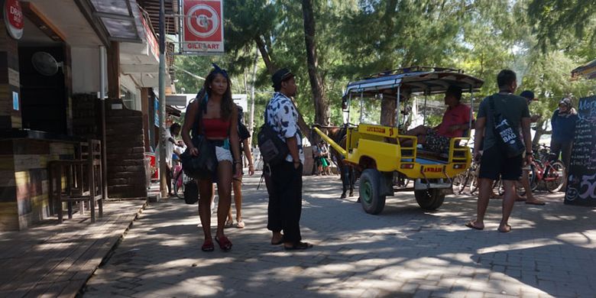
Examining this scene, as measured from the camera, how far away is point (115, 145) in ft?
26.7

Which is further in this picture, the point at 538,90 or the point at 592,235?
the point at 538,90

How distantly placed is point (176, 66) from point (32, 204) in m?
35.8

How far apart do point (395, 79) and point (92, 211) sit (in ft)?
14.7

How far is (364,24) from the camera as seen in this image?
11.8 meters

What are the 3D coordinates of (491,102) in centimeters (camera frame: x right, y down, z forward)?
(227, -54, 518)

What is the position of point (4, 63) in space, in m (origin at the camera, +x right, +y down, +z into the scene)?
(-3.34, -0.98, 5.02)

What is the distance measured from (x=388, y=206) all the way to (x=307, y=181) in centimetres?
628

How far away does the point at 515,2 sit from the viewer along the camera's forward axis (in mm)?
11516

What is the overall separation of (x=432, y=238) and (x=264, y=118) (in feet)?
7.42

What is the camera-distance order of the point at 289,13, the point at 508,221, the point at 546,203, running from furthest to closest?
the point at 289,13
the point at 546,203
the point at 508,221

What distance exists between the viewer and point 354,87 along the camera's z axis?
7332 mm

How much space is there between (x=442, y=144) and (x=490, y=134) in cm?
140

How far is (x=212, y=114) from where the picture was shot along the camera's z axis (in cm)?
429

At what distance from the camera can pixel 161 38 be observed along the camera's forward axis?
9.18 meters

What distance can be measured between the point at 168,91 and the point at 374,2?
32.2 ft

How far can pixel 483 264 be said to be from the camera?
12.5 feet

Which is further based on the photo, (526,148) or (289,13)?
(289,13)

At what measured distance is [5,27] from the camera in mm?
4977

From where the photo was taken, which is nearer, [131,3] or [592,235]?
[592,235]

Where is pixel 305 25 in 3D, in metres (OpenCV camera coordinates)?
(0.24, -4.14, 14.80)

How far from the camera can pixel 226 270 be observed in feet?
12.4

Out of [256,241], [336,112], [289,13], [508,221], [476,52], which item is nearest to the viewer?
[256,241]
